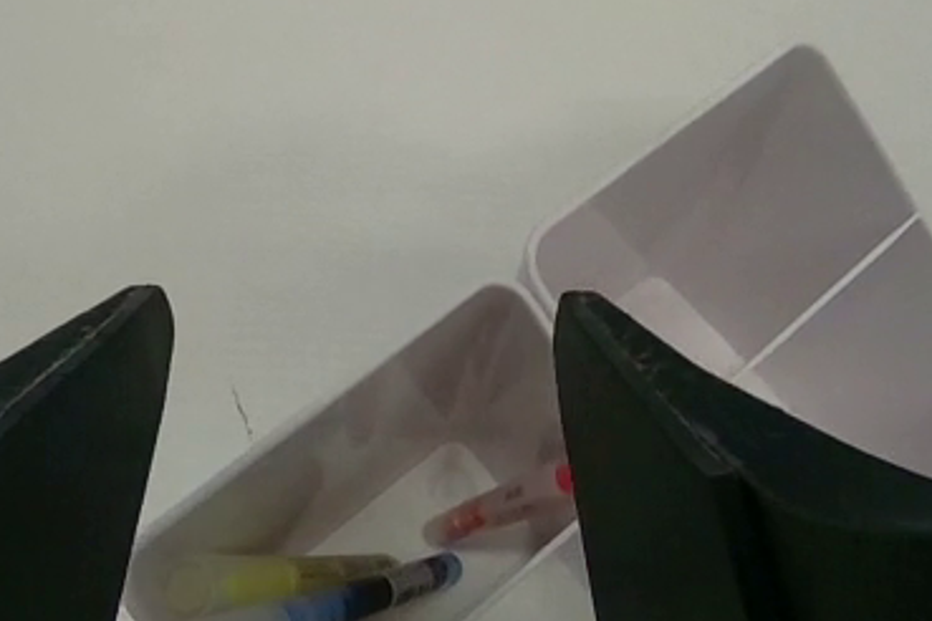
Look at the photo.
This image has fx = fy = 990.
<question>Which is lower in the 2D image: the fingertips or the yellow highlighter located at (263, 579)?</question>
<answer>the yellow highlighter located at (263, 579)</answer>
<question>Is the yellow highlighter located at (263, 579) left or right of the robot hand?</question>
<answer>left</answer>
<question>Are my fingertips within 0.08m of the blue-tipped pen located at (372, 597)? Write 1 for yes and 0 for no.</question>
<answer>0</answer>
